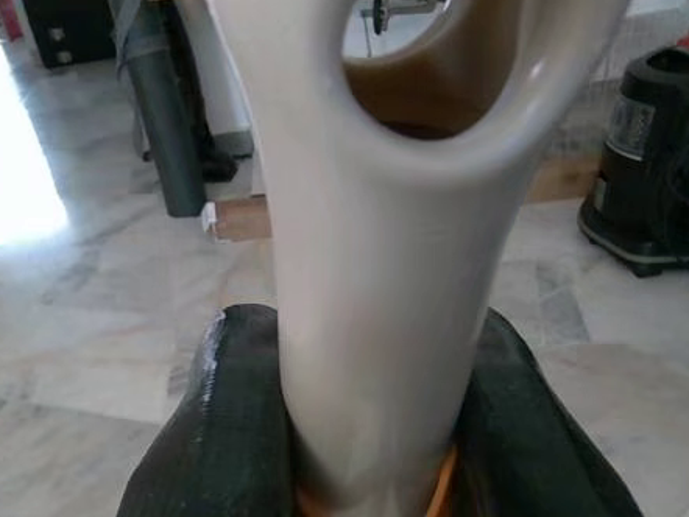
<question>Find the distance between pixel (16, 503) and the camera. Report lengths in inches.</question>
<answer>39.0in.</answer>
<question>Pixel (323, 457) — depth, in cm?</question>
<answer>6.8cm.</answer>
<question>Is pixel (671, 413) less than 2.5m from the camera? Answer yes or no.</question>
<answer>Yes.</answer>
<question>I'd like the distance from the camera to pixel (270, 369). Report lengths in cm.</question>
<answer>7.3cm.</answer>
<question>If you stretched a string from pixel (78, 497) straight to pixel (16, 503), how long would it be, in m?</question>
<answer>0.105m.</answer>
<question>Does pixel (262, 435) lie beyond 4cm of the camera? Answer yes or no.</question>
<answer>Yes.</answer>
